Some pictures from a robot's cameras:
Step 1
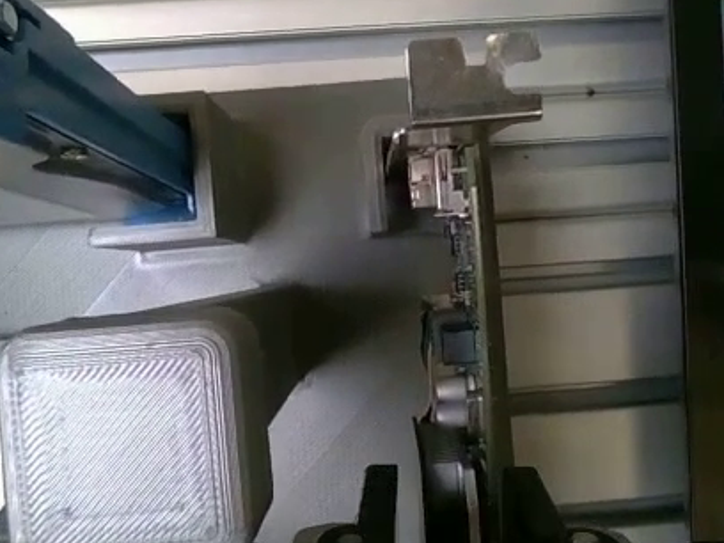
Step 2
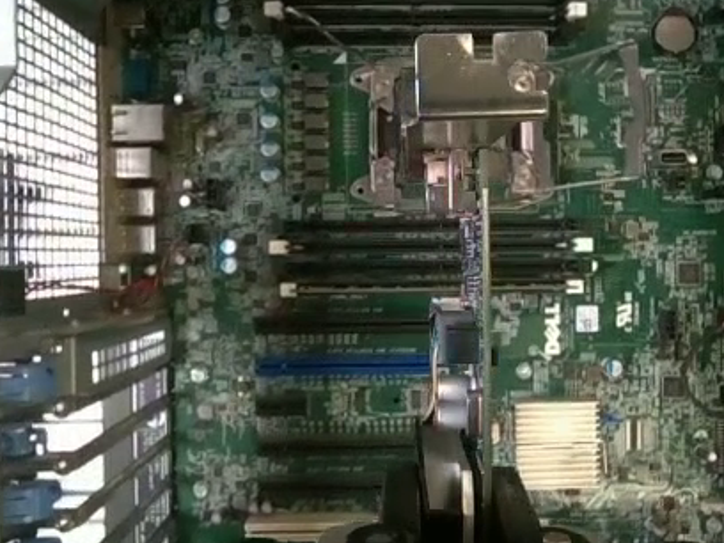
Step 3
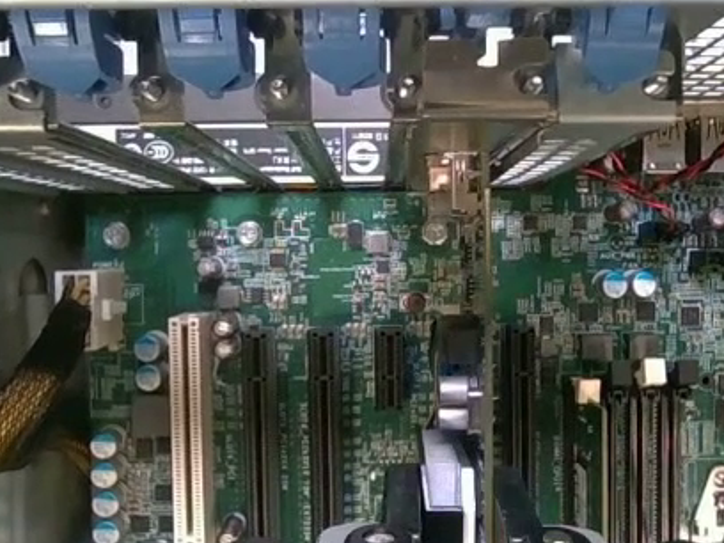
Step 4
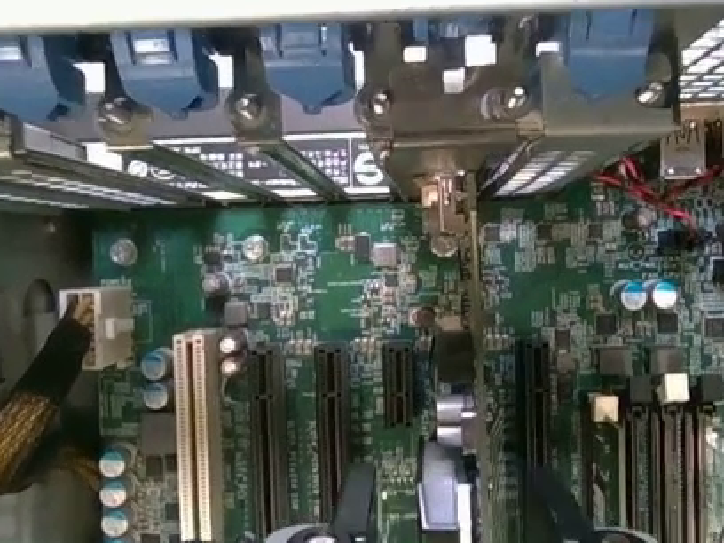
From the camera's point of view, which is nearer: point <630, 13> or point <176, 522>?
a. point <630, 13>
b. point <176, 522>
a

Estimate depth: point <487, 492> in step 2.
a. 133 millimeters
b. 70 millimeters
a

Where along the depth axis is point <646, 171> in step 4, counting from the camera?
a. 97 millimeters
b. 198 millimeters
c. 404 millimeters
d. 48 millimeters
b

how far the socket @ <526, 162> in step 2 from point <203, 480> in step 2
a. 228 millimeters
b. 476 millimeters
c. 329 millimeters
a

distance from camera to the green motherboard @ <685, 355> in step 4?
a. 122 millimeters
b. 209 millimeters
b

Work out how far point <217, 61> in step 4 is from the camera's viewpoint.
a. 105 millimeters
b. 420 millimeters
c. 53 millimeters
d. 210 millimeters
a

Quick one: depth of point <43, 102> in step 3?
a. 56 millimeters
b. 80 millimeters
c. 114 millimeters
c

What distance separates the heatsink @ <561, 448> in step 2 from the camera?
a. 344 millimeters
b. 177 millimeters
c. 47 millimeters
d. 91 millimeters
a

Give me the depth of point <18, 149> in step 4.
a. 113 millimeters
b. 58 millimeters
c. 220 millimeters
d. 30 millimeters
a

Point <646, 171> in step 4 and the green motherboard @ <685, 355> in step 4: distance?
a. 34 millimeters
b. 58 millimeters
b

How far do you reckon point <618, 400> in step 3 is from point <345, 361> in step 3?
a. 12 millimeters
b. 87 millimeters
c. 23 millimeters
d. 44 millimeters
b

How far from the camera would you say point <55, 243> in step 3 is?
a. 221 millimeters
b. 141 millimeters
a

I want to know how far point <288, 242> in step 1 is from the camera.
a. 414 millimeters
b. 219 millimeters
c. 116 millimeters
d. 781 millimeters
b

